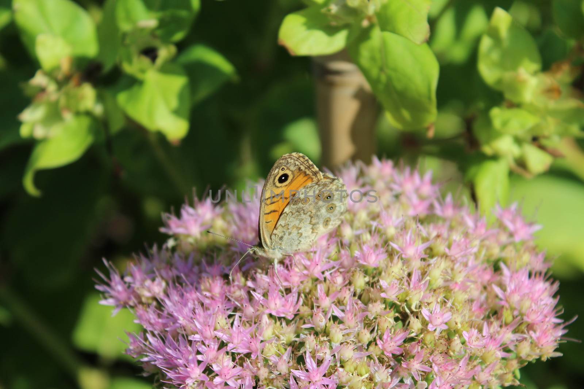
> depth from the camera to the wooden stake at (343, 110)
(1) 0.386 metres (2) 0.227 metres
2
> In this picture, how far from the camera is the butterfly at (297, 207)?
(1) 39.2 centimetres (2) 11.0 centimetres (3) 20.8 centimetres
3
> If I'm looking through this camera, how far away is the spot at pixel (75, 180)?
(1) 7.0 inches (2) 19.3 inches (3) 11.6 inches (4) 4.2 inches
3
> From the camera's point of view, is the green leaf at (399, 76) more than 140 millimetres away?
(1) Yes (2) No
1
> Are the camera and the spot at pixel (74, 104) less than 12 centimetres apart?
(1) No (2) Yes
1
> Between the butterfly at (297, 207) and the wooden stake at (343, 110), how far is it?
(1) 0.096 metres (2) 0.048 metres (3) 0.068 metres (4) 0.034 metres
4
